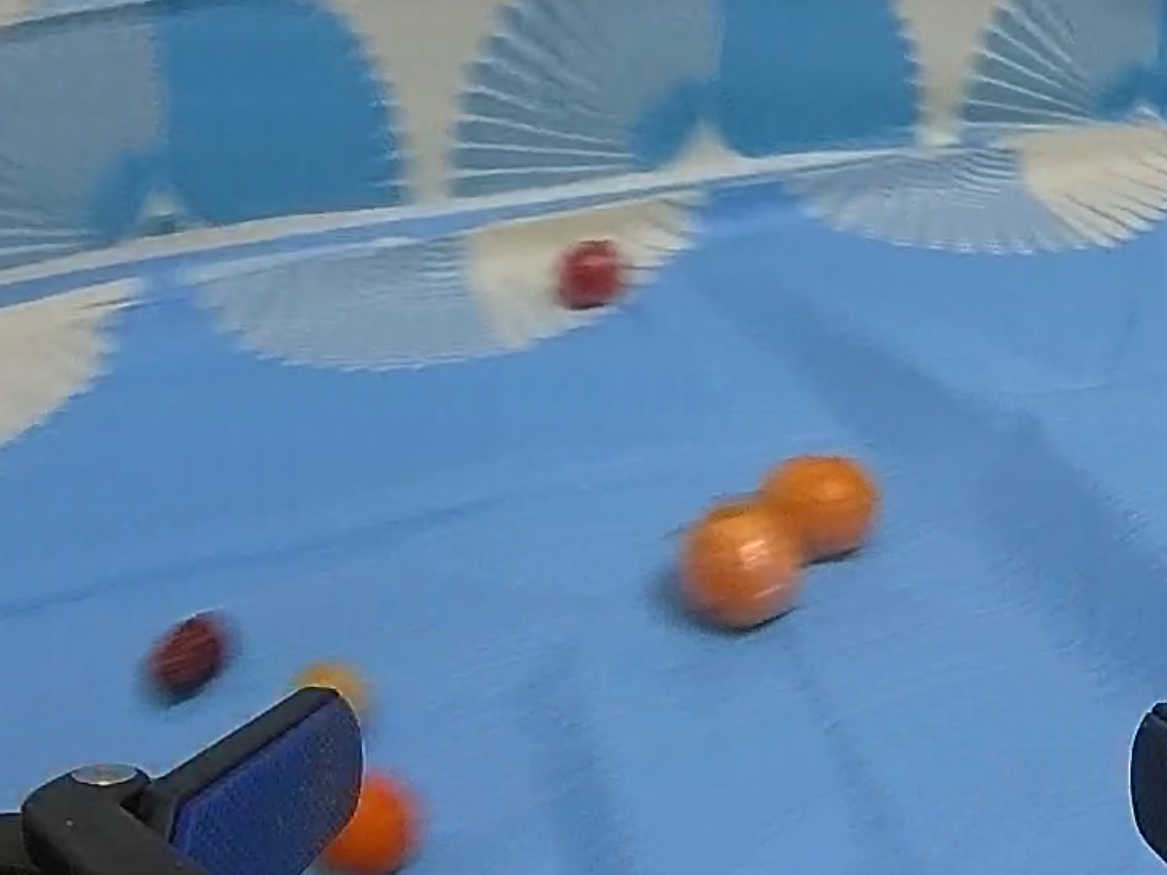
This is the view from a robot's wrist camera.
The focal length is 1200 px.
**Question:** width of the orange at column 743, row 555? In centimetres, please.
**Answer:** 3.8 cm.

